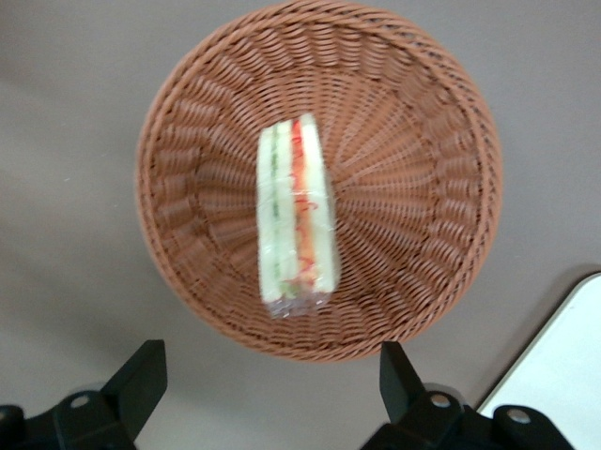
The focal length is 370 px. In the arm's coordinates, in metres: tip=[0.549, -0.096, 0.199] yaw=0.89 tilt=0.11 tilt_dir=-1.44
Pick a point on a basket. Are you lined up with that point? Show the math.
Basket: pixel (411, 150)
Going straight down, the gripper lands at: (292, 284)
Offset right in the image ≈ 0.093 m
Offset up in the image ≈ 0.081 m
Image right, in the arm's axes = (cos(yaw), sin(yaw)) = (cos(0.89), sin(0.89)) = (0.629, 0.777)
Image up, in the arm's axes = (-sin(yaw), cos(yaw)) = (-0.777, 0.629)
Move = offset right × image right + offset up × image up = 0.093 × (0.629, 0.777) + 0.081 × (-0.777, 0.629) = (-0.004, 0.123) m
Target = tip + move = (0.549, -0.096) + (-0.004, 0.123) = (0.545, 0.027) m
Length of the move = √((-0.004)² + 0.123²) = 0.123 m
Lined up (within 0.02 m)? 0.123 ≥ 0.02, so no
